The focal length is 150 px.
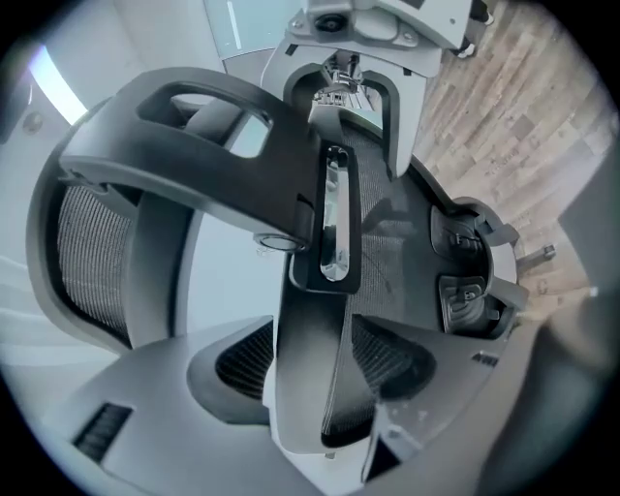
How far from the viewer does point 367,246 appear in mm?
191

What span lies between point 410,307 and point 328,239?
0.681 ft

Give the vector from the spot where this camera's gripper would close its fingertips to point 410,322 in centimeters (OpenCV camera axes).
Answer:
(14.6, 6.5, 8.2)

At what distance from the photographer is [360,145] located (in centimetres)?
23.5

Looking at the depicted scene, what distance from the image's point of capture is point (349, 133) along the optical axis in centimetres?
23.3

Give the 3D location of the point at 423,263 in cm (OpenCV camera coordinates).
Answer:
(20.0, 3.1, 22.7)

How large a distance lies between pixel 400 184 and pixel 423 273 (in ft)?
0.575

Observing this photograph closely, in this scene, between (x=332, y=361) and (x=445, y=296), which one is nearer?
(x=332, y=361)

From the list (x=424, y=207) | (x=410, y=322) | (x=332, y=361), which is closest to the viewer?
(x=332, y=361)

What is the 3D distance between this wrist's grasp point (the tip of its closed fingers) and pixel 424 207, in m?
0.316

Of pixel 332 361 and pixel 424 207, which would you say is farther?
pixel 424 207

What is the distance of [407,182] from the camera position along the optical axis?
0.263 m

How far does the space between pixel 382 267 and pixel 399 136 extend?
15.8 centimetres

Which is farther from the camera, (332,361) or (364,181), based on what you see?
(364,181)

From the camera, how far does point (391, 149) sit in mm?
99

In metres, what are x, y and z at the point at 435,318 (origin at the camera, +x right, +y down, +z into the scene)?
(0.233, 0.135, 0.214)

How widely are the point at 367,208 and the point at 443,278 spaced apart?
0.219 metres

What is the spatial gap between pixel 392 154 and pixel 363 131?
0.212 metres

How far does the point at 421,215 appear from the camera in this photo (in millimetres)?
257

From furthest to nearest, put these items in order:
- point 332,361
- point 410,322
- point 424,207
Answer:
point 424,207
point 410,322
point 332,361

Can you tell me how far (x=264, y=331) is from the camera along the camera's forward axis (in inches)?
3.16

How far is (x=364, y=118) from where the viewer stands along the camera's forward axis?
0.709ft

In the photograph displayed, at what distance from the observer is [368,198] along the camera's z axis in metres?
0.211

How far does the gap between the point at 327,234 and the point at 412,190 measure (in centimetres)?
29.1

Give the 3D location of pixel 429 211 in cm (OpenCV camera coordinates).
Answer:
(26.2, -8.0, 27.3)

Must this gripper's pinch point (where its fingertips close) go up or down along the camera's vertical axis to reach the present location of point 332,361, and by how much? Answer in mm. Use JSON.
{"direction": "down", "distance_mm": 31}
